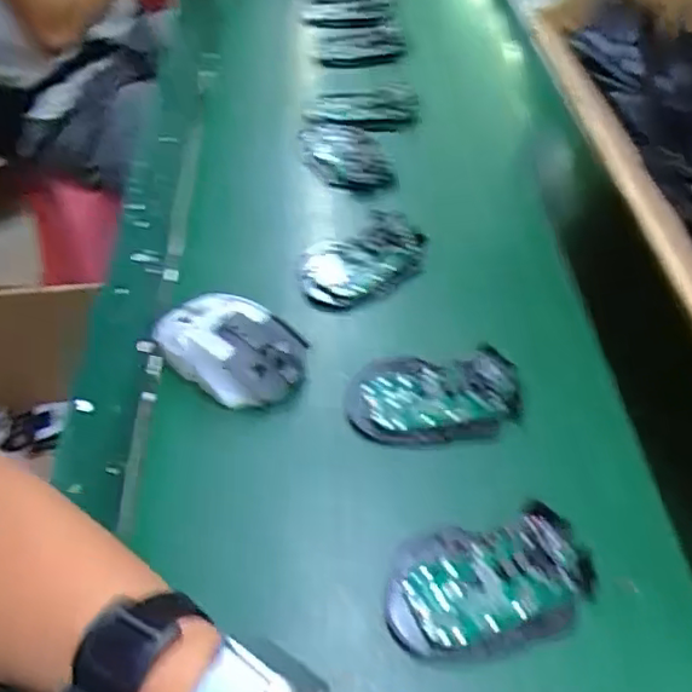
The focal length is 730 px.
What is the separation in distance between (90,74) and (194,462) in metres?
0.830

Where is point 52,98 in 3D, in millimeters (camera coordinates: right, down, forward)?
(-444, -375, 1103)

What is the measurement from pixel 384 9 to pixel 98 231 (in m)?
0.552

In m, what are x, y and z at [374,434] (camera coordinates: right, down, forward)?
(0.018, 0.058, 0.471)

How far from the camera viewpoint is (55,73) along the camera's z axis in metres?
1.106

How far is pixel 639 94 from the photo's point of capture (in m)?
0.591

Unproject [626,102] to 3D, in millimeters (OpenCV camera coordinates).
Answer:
(222, -194, 578)

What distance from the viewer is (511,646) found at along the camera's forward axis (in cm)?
38.1

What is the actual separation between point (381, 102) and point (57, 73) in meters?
0.600

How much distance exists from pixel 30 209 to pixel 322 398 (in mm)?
907

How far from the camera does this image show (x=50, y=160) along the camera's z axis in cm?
115.0

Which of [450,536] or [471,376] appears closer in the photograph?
[450,536]

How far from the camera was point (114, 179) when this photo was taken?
109.7cm

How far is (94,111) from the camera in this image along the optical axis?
1.066 meters

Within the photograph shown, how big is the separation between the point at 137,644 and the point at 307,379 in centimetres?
22.5

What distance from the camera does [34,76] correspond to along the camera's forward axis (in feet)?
3.650

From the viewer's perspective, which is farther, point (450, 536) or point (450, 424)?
point (450, 424)

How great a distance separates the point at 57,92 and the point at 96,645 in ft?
3.256

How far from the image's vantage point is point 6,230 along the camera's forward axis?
1.206 meters

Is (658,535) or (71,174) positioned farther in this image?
(71,174)

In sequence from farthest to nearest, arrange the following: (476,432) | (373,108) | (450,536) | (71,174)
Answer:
(71,174) → (373,108) → (476,432) → (450,536)

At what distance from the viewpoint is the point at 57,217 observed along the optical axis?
3.877ft

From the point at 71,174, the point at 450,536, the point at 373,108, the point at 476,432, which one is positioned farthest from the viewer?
the point at 71,174
